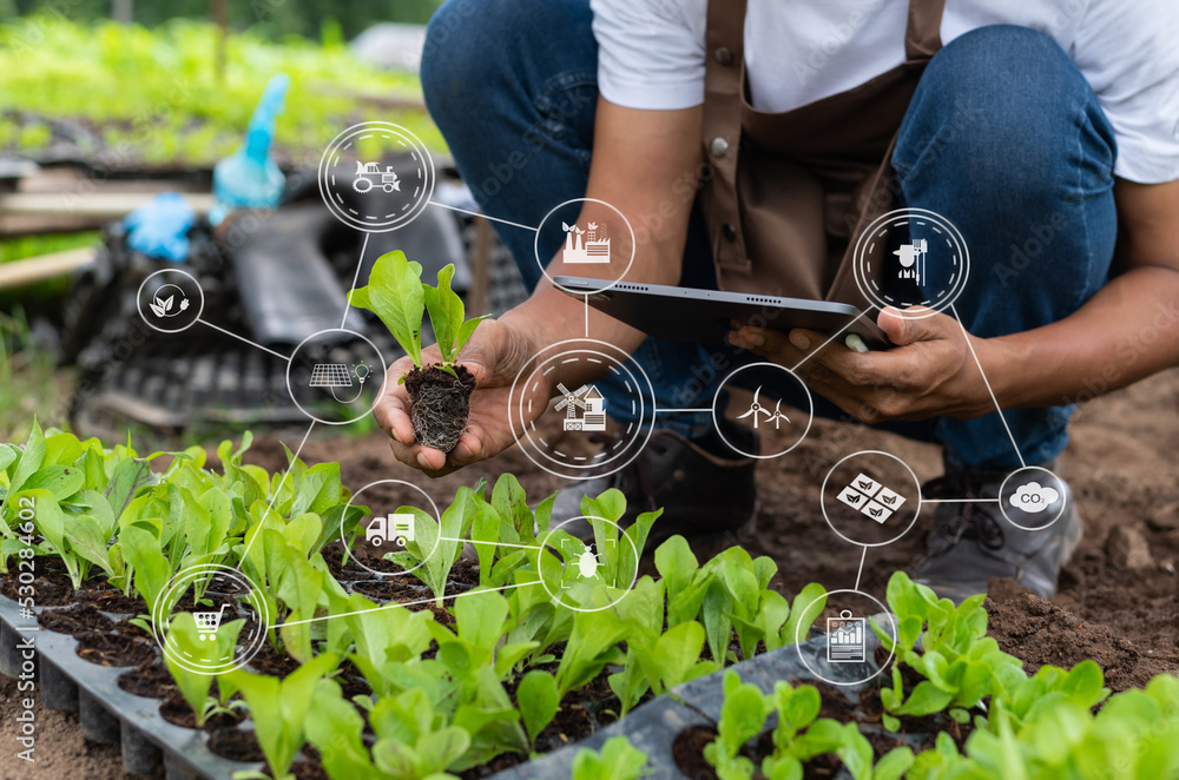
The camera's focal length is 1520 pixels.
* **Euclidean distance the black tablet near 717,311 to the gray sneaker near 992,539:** 43.6 cm
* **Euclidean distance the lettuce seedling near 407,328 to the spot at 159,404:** 100.8 cm
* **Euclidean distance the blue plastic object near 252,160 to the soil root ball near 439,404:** 116.5 cm
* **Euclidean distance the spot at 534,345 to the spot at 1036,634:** 42.6 cm
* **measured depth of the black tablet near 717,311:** 103.8 cm
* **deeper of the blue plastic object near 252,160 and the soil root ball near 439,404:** The blue plastic object
